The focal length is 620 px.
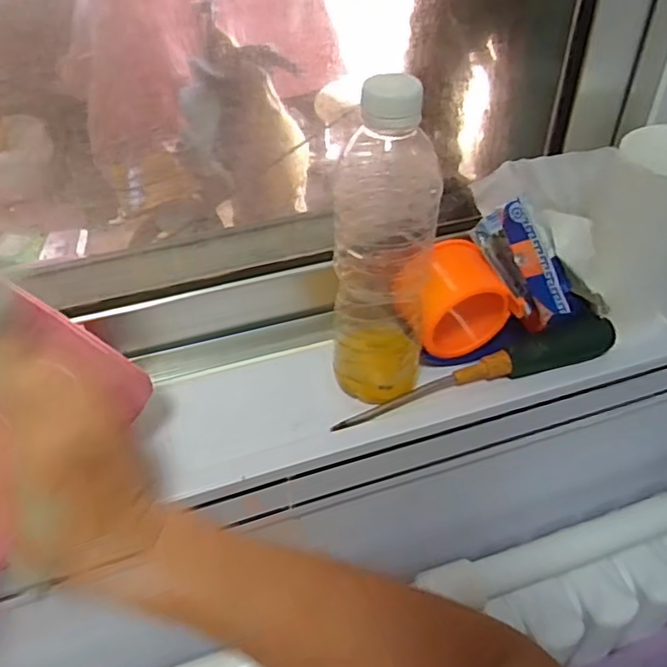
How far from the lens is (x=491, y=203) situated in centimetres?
47.9

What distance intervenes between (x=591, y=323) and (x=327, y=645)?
0.31 metres

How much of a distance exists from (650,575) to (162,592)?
48.5 centimetres

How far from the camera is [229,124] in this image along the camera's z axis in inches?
88.25

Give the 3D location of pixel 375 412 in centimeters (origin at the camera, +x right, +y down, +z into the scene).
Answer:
(3.1, 5.7, 45.3)

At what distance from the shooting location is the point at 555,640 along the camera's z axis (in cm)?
55.8

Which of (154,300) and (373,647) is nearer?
(373,647)

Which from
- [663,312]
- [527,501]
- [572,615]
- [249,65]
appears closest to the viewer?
[663,312]

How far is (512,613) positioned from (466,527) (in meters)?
0.10

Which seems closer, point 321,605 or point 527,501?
point 321,605

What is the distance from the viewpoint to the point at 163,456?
1.390 feet

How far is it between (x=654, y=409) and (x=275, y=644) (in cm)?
42.5

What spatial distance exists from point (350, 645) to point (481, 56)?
0.65m

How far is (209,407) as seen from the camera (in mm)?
465

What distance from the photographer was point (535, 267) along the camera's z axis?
0.42 meters

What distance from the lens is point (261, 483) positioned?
0.41 m

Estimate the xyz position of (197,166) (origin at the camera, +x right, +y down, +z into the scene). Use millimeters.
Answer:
(-512, -631, 2345)

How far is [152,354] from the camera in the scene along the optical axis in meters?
0.48

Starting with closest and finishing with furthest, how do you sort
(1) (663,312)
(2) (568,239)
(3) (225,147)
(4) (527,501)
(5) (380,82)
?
(5) (380,82)
(2) (568,239)
(1) (663,312)
(4) (527,501)
(3) (225,147)

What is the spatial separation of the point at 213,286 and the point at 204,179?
79.82 inches

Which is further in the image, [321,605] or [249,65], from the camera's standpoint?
[249,65]

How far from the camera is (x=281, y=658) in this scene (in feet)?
1.05

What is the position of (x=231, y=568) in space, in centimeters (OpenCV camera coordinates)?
(-5.3, 12.3, 32.5)
